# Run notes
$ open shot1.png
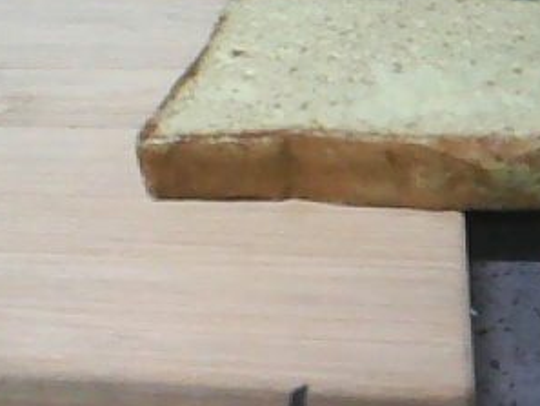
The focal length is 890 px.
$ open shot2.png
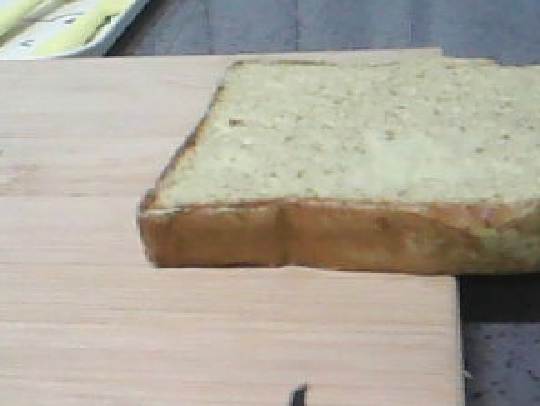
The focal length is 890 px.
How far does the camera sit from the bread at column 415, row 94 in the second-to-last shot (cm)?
24.9 centimeters
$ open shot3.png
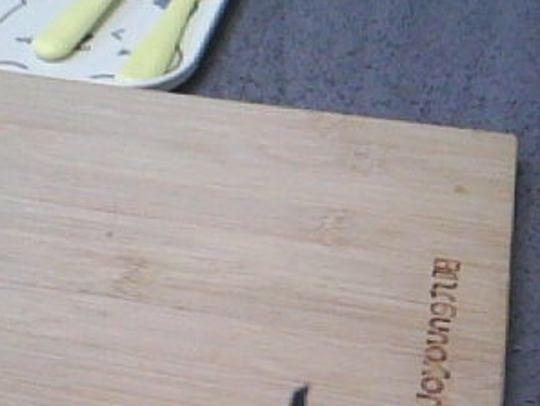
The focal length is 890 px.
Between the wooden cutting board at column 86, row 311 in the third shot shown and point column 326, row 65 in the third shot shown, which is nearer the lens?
the wooden cutting board at column 86, row 311 in the third shot shown
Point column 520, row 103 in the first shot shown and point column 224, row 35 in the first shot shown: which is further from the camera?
point column 224, row 35 in the first shot shown
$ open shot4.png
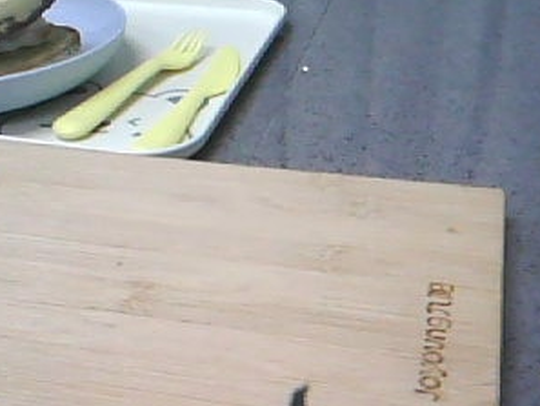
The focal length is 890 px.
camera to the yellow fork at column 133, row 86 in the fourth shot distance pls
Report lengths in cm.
55.7 centimeters
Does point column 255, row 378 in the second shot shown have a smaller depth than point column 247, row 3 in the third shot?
yes
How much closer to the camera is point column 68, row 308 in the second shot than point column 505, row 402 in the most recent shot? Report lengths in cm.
9.2 centimeters
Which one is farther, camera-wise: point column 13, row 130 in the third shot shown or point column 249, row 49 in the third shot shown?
point column 249, row 49 in the third shot shown
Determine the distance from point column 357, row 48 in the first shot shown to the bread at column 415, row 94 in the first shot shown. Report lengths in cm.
3.8 centimeters
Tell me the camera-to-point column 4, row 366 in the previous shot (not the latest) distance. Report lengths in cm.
31.3 centimeters
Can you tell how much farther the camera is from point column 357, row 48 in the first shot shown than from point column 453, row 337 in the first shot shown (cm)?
9.2 centimeters
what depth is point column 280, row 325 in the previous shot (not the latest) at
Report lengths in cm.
32.5 centimeters
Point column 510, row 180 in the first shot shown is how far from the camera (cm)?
22.3 centimeters
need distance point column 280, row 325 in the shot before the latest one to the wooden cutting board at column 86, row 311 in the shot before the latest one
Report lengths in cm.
7.3 centimeters
